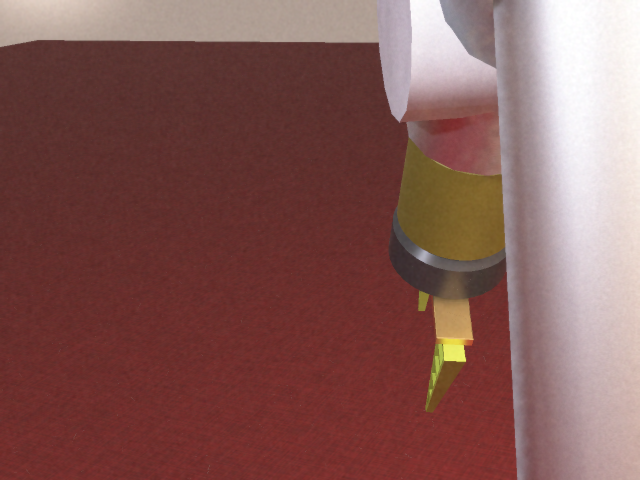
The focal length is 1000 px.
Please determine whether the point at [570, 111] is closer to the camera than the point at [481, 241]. yes
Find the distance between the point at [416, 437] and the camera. approximately 1.223 m
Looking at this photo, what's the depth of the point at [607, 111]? approximately 0.259 m
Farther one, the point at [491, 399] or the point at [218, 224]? the point at [218, 224]
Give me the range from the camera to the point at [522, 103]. approximately 0.275 m
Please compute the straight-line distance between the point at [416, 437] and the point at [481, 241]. approximately 0.733 m
